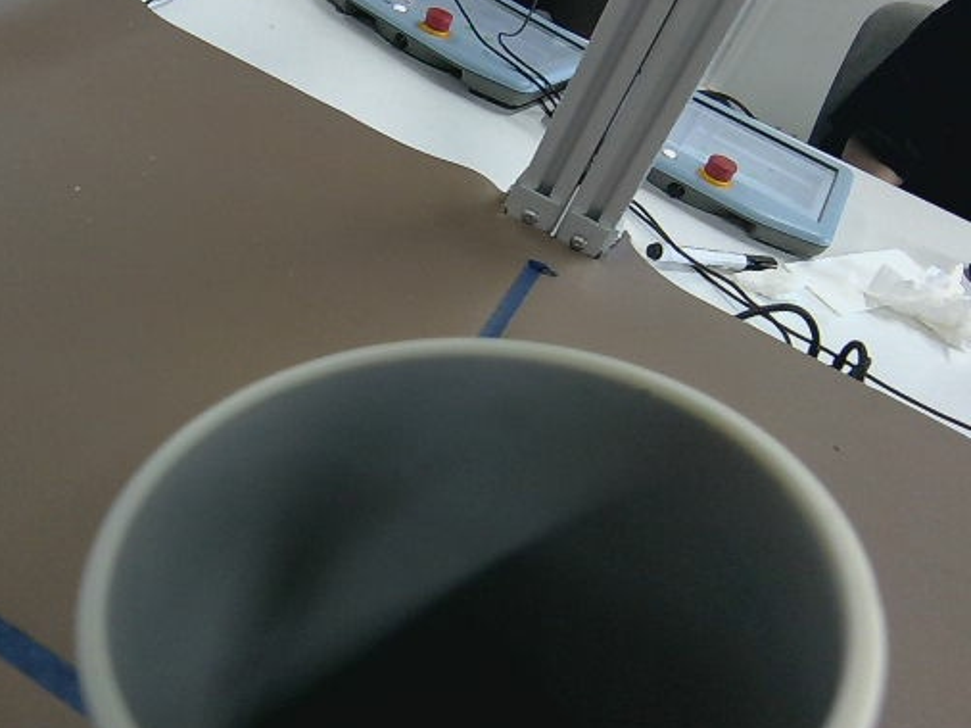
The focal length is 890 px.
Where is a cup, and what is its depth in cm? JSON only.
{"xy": [440, 558], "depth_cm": 14.8}
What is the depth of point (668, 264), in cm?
77.3
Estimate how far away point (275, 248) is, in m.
0.46
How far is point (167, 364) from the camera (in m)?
0.38
